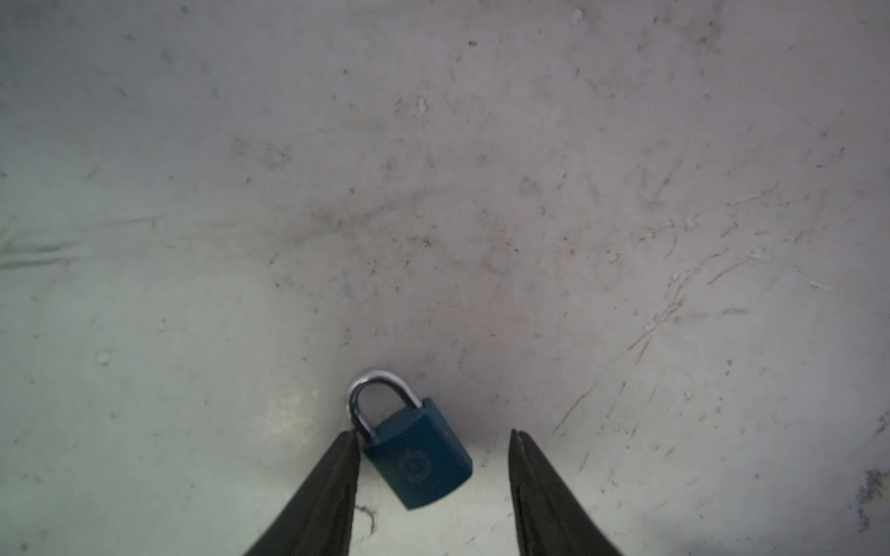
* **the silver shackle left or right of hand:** left
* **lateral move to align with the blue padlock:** 0.006 m to the left
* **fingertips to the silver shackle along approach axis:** 0.013 m
